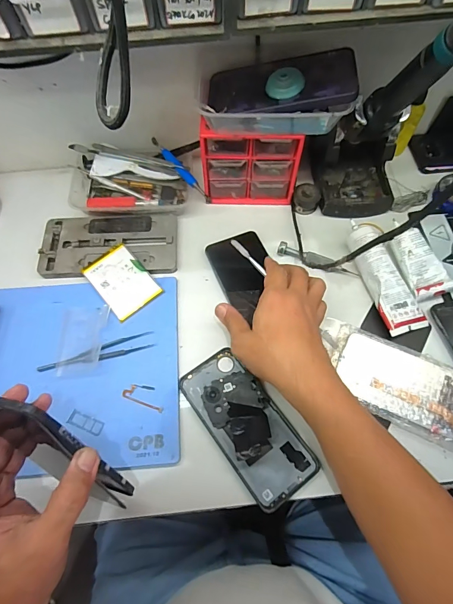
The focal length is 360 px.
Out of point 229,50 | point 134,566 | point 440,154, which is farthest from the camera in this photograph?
point 440,154

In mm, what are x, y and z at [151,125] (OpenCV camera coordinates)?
(-105, -247, 505)

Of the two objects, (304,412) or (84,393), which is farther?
(84,393)

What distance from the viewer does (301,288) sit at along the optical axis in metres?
0.385

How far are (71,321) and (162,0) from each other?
0.325m

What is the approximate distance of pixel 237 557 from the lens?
46.7cm

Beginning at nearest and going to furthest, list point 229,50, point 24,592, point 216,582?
1. point 24,592
2. point 216,582
3. point 229,50

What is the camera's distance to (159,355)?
420 millimetres

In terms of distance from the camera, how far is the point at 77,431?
15.02 inches

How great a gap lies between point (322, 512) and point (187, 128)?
59.1 cm

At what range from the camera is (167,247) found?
482 mm

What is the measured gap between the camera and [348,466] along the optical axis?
1.017 ft

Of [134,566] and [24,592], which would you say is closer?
[24,592]

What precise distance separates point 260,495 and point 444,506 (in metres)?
0.160

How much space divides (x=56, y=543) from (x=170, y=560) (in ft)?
1.019

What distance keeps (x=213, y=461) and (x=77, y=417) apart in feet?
0.502

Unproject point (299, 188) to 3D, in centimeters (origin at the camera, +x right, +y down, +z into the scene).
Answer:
(10.3, -16.0, 50.6)

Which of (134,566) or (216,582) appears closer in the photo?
(216,582)

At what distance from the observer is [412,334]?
0.434 metres

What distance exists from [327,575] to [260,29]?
0.604 meters

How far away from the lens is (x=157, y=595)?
1.507 feet

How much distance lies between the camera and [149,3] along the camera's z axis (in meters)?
0.285

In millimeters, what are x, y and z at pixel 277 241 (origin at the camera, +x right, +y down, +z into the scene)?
(69, -82, 487)
